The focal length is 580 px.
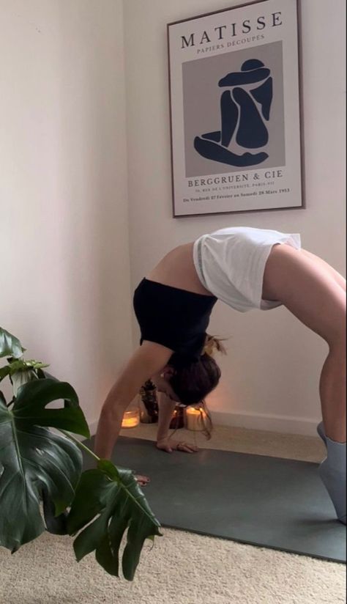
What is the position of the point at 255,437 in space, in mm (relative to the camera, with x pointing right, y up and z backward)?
(216, -359, -1547)

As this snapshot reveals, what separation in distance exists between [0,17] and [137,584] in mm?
1419

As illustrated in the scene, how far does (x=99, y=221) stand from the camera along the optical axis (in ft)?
4.72

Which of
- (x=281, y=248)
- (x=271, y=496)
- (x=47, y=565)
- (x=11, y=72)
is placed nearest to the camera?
(x=281, y=248)

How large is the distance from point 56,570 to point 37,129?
43.6 inches

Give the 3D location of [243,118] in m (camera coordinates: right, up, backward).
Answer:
(0.12, 0.32, -1.03)

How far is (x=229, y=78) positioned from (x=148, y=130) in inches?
11.4

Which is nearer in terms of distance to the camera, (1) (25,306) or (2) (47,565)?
(2) (47,565)

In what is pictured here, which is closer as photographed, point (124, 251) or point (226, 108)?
point (226, 108)

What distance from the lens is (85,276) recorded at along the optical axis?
1527mm

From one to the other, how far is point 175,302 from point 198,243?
0.40 ft

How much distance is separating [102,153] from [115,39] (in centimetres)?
25

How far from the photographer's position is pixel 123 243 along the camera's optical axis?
1366mm

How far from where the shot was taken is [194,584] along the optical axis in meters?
1.02

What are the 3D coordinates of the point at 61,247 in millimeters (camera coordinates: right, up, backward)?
(-303, 148, -1585)

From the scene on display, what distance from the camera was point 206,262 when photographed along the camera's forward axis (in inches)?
39.6

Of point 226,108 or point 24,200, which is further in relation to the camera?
point 24,200

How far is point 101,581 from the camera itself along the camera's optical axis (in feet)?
3.40

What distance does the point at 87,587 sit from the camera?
3.35 feet

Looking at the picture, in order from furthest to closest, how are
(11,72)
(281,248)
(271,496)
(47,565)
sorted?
1. (11,72)
2. (271,496)
3. (47,565)
4. (281,248)

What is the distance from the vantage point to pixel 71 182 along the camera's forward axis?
1.54 m

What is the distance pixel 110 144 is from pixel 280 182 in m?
0.43

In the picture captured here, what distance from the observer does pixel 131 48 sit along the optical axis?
4.27 feet
